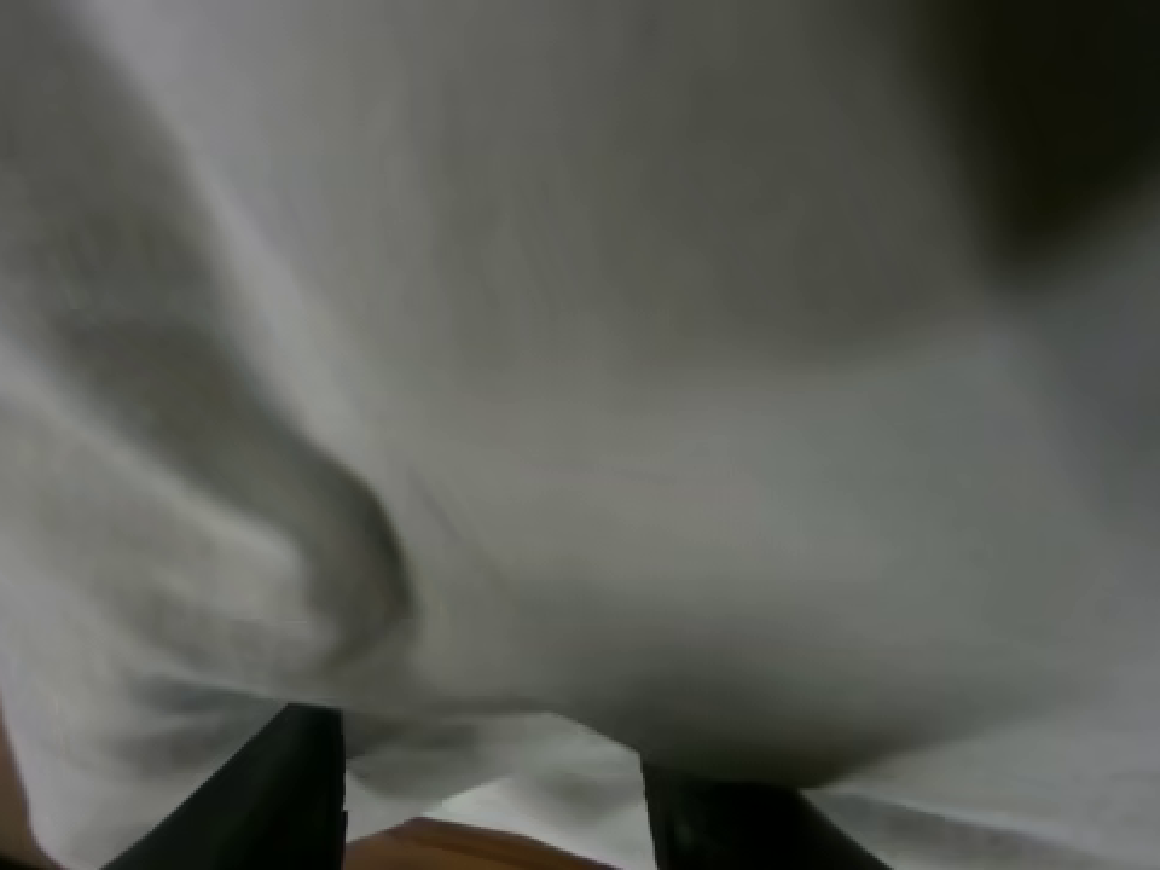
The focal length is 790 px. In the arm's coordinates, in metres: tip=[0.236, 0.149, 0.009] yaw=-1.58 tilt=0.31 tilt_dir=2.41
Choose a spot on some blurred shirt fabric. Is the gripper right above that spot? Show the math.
Blurred shirt fabric: at (593, 366)
Going straight down, the gripper lands at: (517, 692)
Error right in the image ≈ 0.005 m
Error up in the image ≈ 0.042 m
Image right, in the arm's axes = (cos(yaw), sin(yaw)) = (cos(-1.58), sin(-1.58)) = (-0.009, -1.000)
Image up, in the arm's axes = (-sin(yaw), cos(yaw)) = (1.000, -0.009)
Move = error right × image right + error up × image up = 0.005 × (-0.009, -1.000) + 0.042 × (1.000, -0.009) = (0.042, -0.005) m
New position = tip + move = (0.236, 0.149) + (0.042, -0.005) = (0.278, 0.144) m
Distance to move = √(0.042² + (-0.005)²) = 0.042 m
Lined up (within 0.02 m)? 0.042 ≥ 0.02, so no
